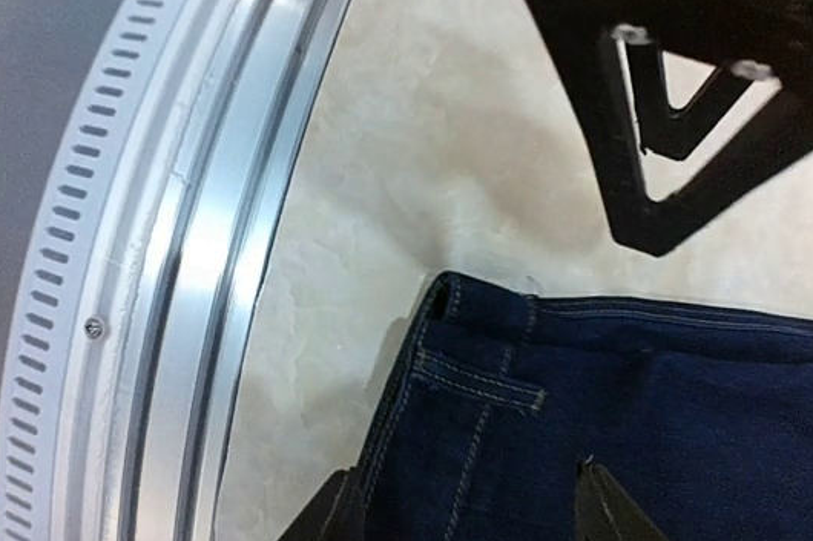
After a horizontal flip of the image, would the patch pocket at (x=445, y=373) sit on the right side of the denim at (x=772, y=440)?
Yes.
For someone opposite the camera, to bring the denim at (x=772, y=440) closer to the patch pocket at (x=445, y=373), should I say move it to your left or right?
Right.
